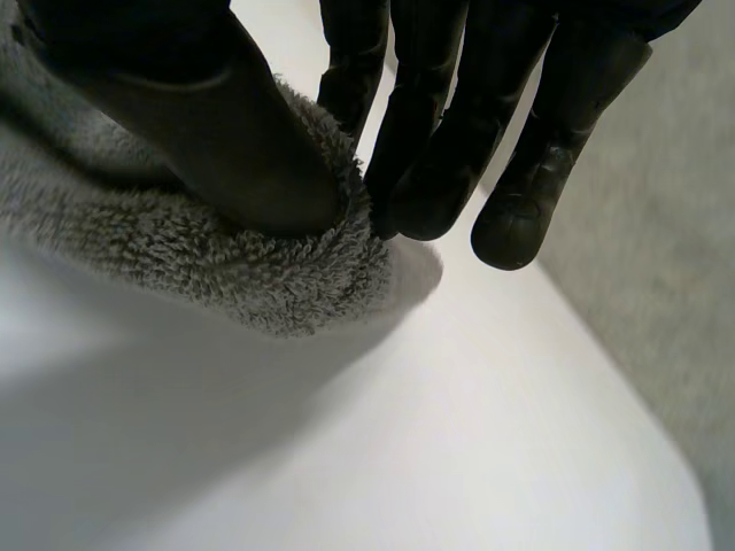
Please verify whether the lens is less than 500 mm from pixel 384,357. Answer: yes
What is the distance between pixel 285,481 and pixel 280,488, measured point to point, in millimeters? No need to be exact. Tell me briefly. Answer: roughly 4 mm
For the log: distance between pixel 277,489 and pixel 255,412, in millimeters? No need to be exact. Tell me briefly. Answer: That's roughly 33 mm.
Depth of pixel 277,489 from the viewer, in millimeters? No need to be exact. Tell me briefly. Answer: I'd say 184 mm.
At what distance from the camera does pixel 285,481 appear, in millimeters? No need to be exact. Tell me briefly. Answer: Maybe 188 mm.
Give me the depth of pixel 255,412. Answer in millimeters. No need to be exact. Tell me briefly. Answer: Maybe 197 mm.
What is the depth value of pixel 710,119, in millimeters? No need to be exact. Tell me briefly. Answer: About 520 mm.
